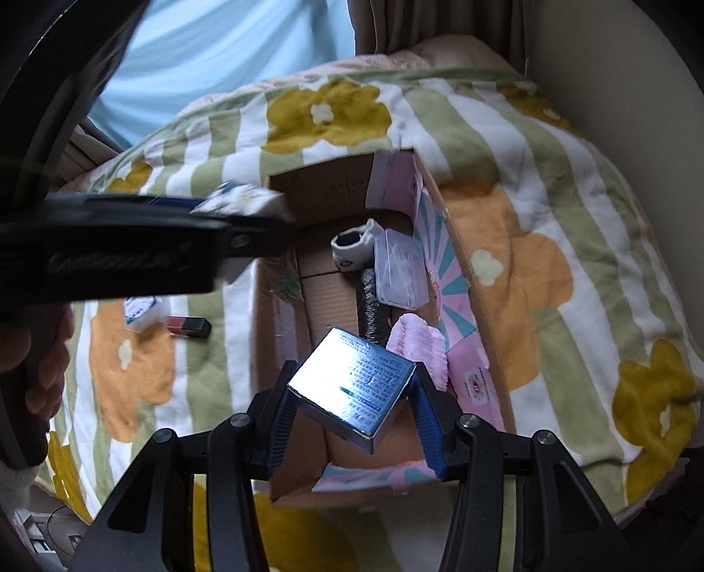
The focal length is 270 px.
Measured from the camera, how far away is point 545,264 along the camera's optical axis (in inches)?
11.15

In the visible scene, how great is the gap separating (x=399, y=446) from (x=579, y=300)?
0.280 m

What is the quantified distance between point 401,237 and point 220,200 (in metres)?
0.220

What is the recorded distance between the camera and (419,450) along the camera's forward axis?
22.3 cm

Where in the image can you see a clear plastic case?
[400,273]

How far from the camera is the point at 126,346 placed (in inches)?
13.16

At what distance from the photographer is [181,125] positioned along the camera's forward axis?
489mm

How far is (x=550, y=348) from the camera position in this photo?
24.0cm

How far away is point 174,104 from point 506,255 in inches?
47.08

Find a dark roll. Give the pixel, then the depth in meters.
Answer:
[372, 308], 0.279 meters

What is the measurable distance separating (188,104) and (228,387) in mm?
1076

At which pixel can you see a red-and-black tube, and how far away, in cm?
(189,325), 31.4 cm

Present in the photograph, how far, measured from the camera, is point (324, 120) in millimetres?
409

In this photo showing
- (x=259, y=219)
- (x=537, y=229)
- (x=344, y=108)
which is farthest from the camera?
(x=344, y=108)

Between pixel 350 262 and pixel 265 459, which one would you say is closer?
pixel 265 459

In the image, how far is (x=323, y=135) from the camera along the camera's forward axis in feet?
1.271

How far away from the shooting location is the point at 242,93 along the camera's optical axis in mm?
483

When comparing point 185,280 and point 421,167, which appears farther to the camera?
point 421,167

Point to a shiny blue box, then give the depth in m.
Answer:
(352, 387), 0.092 m

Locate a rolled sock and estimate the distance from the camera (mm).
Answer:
[354, 246], 286 mm

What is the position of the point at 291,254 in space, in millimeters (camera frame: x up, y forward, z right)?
(54, 310, -71)

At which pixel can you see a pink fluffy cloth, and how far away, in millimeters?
(419, 347), 219 millimeters

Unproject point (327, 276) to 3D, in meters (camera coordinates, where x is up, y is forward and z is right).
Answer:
(0.028, 0.322, -0.030)
